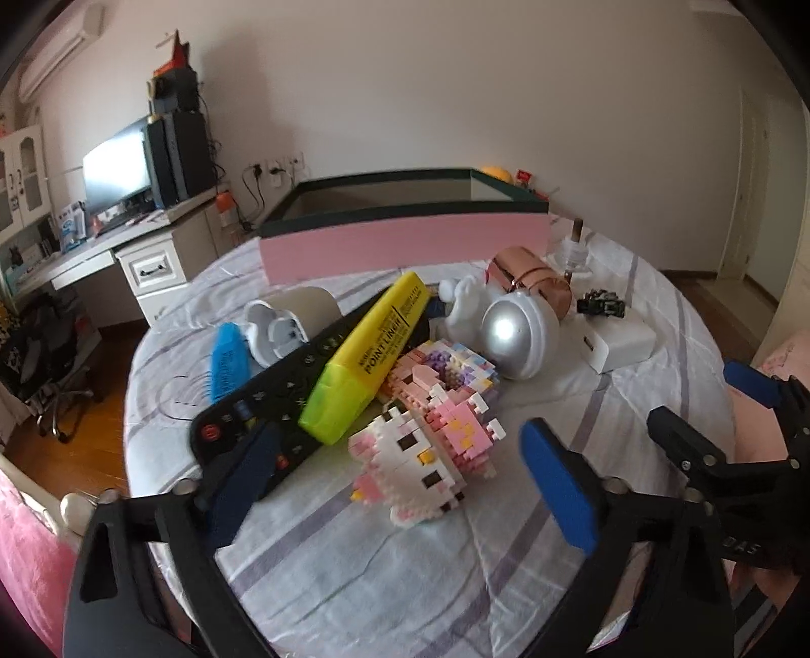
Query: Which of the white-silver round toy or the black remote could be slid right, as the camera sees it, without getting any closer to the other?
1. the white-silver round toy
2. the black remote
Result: 1.
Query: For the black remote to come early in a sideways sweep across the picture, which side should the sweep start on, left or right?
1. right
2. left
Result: 2.
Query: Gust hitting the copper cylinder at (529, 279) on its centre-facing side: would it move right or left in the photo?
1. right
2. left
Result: 1.
